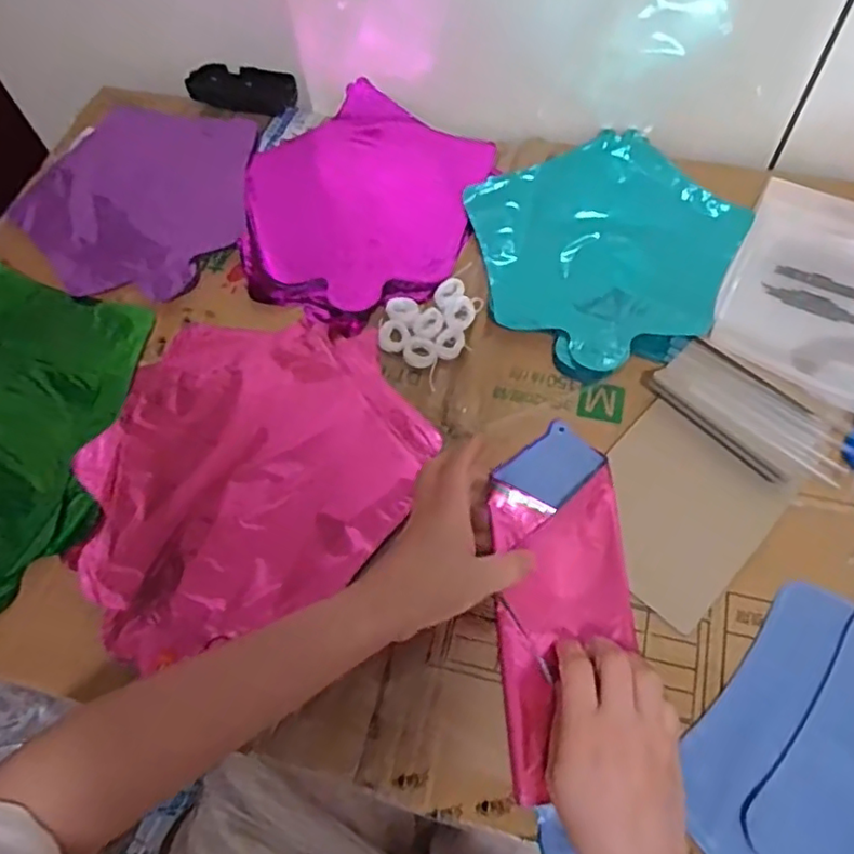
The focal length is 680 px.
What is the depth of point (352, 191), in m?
0.596
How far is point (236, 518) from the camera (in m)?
0.487
